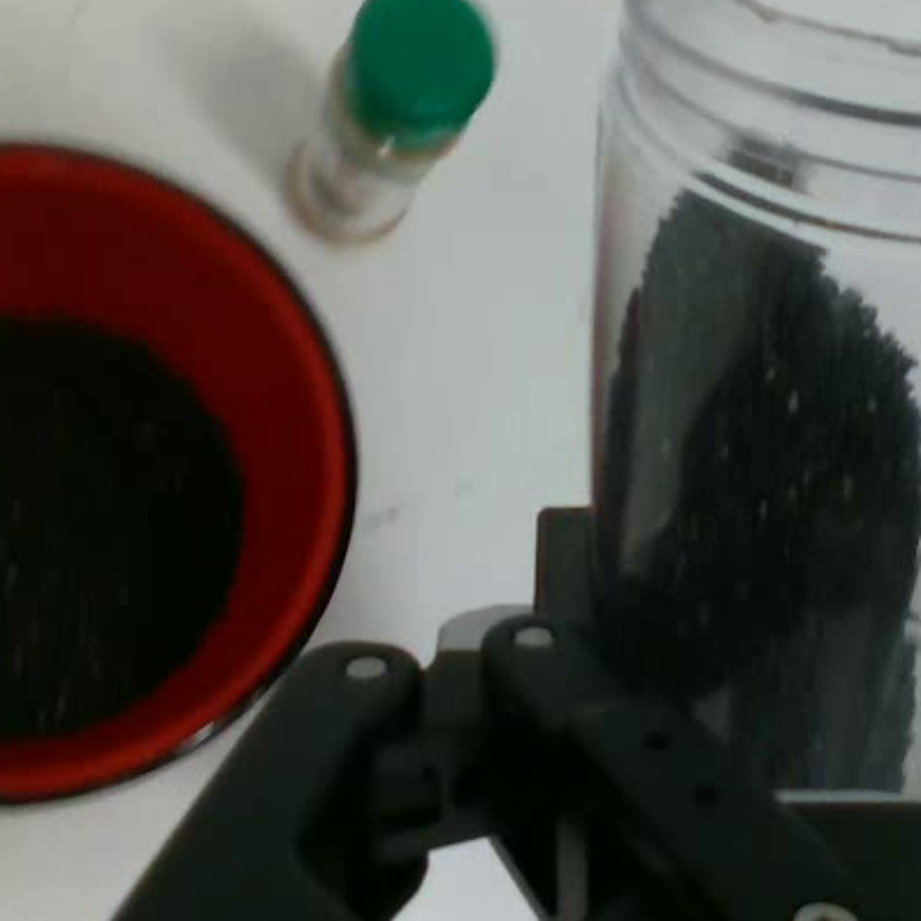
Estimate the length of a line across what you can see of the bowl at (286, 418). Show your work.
Actual size ≈ 15.7 cm
Edges: (89, 154), (89, 789)
Apparent size = 789 − 154 = 635 px
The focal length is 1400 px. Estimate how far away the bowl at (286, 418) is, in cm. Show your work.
Depth = focal length × actual size / apparent size = 1400 × 15.7 / 635 = 34.6 cm
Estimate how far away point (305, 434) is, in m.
0.367
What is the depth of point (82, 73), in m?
0.422
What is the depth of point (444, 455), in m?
0.442
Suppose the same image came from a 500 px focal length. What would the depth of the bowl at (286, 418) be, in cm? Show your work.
Depth = focal length × actual size / apparent size = 500 × 15.7 / 635 = 12.4 cm
